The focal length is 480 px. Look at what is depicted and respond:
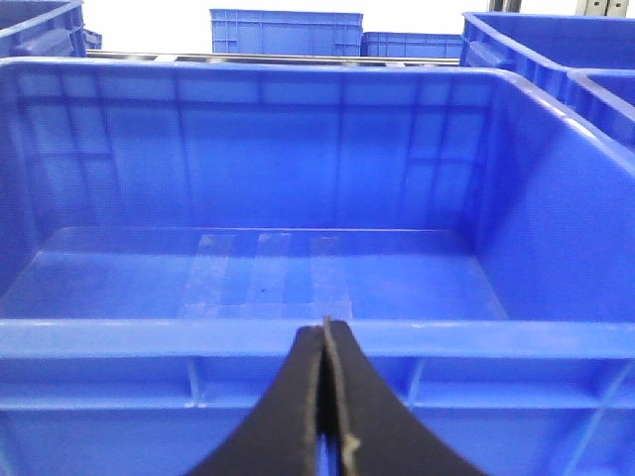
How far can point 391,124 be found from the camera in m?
0.406

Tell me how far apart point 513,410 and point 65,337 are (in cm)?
15.0

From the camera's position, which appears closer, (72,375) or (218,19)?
(72,375)

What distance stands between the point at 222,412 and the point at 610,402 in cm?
13.2

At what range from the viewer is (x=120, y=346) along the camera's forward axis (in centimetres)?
14.1

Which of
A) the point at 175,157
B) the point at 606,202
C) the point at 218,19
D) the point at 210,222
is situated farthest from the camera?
the point at 218,19

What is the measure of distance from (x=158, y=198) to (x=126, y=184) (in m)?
0.029

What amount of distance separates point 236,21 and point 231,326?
3.493 ft

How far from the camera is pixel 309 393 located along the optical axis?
0.083 m

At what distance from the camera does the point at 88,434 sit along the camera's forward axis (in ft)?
0.570

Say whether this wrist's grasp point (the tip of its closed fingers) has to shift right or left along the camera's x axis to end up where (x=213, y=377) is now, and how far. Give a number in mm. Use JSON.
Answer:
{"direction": "left", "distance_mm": 36}

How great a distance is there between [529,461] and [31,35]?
1.854ft

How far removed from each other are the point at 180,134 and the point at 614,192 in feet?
1.038

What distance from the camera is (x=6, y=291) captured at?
0.376m

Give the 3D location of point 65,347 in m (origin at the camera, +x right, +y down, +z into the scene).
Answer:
(-0.073, 0.034, 0.141)

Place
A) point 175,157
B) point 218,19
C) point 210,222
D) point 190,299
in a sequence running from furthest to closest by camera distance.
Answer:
point 218,19
point 210,222
point 175,157
point 190,299

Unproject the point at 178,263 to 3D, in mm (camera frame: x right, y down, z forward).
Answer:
(-122, 30, 414)

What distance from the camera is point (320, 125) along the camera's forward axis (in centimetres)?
40.5

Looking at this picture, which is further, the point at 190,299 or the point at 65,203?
the point at 65,203

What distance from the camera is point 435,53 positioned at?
1.249 m

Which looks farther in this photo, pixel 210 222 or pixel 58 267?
pixel 210 222

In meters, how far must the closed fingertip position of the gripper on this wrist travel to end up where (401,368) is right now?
0.050

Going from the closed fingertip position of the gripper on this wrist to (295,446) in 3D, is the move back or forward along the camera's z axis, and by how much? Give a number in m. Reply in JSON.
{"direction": "back", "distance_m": 0.049}

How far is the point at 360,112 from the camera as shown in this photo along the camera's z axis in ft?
1.311

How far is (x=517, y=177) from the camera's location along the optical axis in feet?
1.191

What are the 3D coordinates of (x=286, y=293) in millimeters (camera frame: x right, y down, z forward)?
(-28, 52, 387)

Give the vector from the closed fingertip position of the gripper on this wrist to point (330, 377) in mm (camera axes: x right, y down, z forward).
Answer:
(1, -4, -27)
